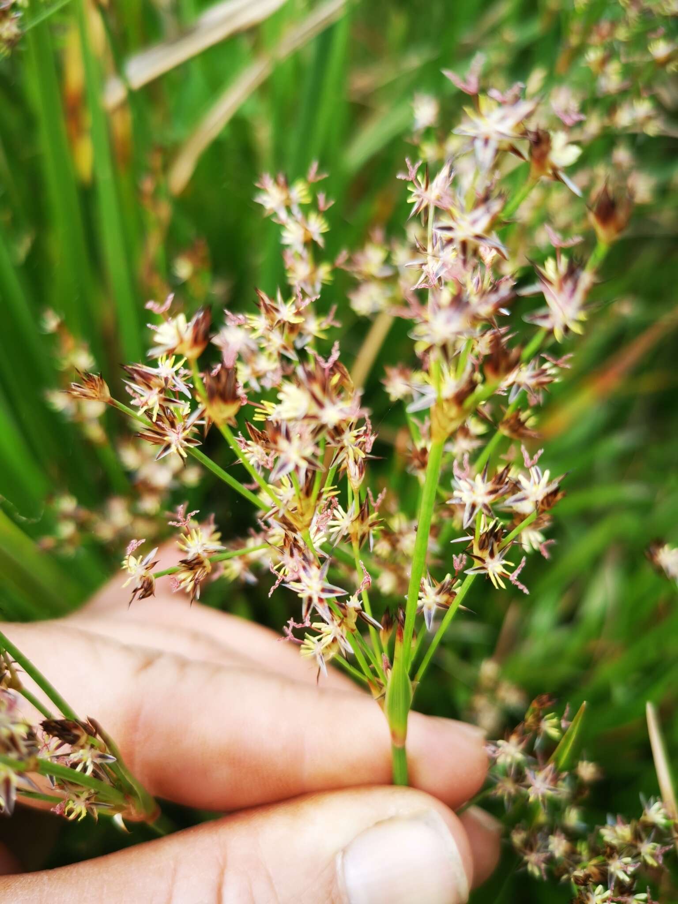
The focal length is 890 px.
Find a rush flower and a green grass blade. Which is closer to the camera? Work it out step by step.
Rush flower: at (561, 296), depth ≈ 8.8 cm
Green grass blade: at (61, 193), depth ≈ 17.6 cm
Compare the depths: 8.8 < 17.6
Closer to the camera: rush flower
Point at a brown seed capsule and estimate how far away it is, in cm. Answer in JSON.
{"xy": [222, 395], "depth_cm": 9.3}
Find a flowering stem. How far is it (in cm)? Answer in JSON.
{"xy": [410, 613], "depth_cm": 9.8}
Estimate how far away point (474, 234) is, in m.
0.09
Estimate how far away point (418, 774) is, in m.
0.14
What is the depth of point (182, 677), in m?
0.15
